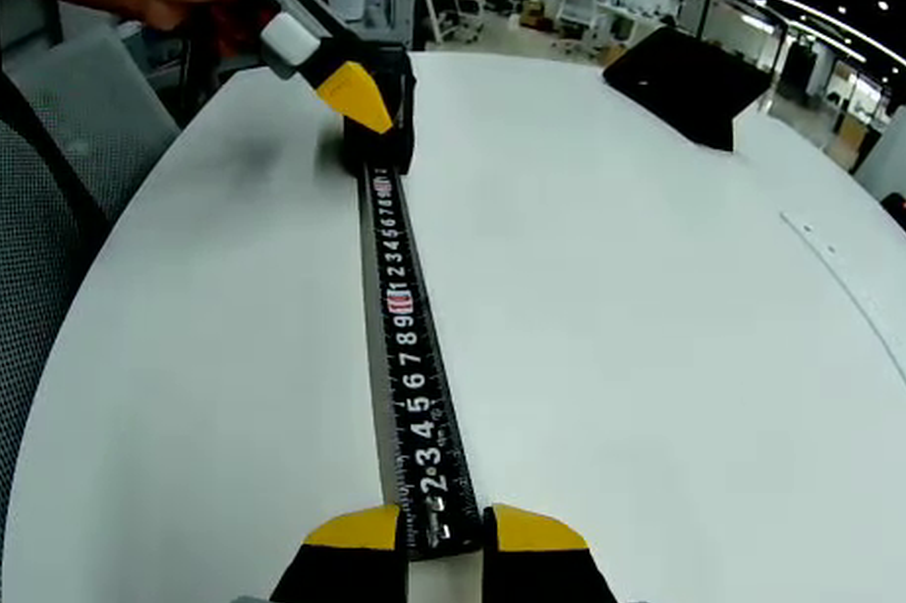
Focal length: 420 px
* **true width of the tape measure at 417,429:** 2.7 centimetres.
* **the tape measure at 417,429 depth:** 13.5 centimetres.
